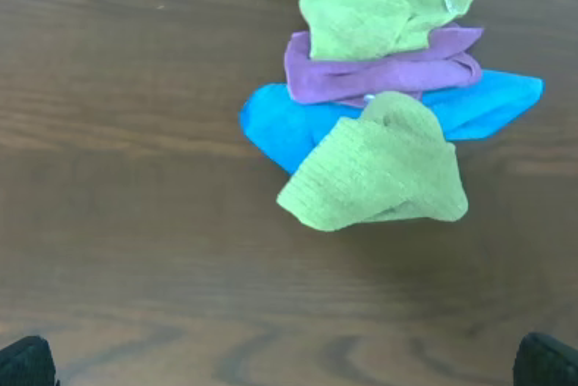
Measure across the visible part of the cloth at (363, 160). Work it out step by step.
True span: about 13.5 cm
Edge pixels: (301, 165), (455, 154)
Apparent span = sqrt((455 - 301)^2 + (165 - 154)^2) = 154 px
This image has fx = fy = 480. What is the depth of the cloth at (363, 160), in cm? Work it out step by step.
Depth = focal length * true span / apparent span = 480 * 13.5 / 154 = 42.1 cm
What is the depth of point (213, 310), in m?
0.427
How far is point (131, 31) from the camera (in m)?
0.567
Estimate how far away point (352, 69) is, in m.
0.509
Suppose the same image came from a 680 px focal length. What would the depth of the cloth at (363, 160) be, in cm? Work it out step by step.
Depth = focal length * true span / apparent span = 680 * 13.5 / 154 = 59.6 cm
